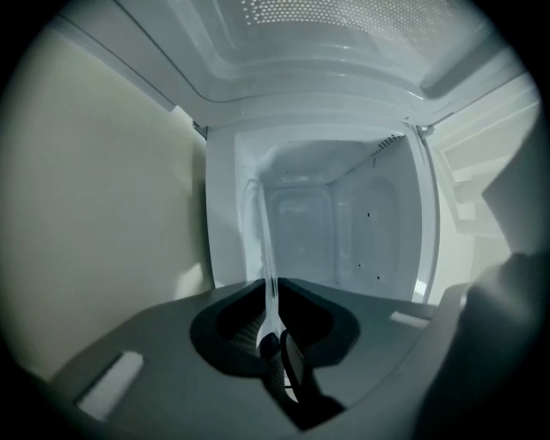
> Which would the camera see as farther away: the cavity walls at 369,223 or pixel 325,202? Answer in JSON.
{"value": "pixel 325,202"}
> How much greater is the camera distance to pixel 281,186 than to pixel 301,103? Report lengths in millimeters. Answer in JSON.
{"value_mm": 241}
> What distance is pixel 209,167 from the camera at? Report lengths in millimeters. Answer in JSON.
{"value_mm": 97}
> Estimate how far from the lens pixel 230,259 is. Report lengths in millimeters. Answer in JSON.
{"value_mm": 112}
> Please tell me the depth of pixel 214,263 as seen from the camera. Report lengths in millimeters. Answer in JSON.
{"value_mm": 112}
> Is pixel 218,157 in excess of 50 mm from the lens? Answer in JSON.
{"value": true}
